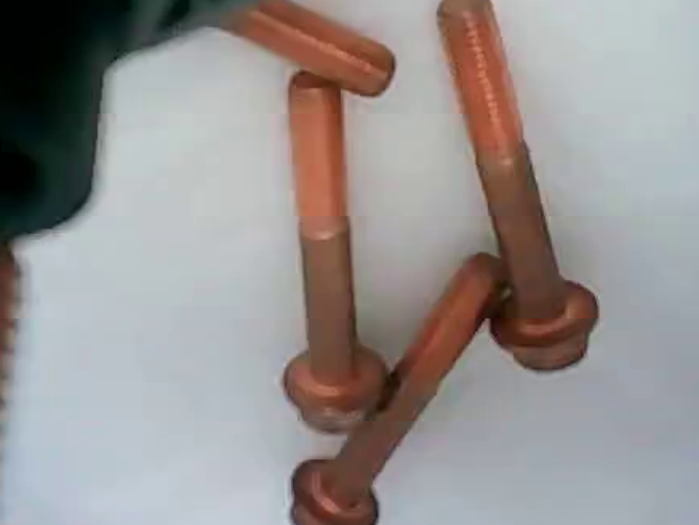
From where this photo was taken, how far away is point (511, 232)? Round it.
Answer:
The depth of point (511, 232) is 14 centimeters.
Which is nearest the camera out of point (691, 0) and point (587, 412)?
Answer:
In this photo, of point (691, 0) and point (587, 412), the one closer to the camera is point (691, 0).
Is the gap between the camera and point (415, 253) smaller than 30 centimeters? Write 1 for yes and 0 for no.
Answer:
1
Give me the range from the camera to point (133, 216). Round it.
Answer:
Relative to the camera, point (133, 216) sits at a depth of 15 centimeters.
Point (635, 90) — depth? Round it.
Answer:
The depth of point (635, 90) is 15 centimeters.
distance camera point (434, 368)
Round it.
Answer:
Along the camera's viewing axis, point (434, 368) is 15 centimeters out.
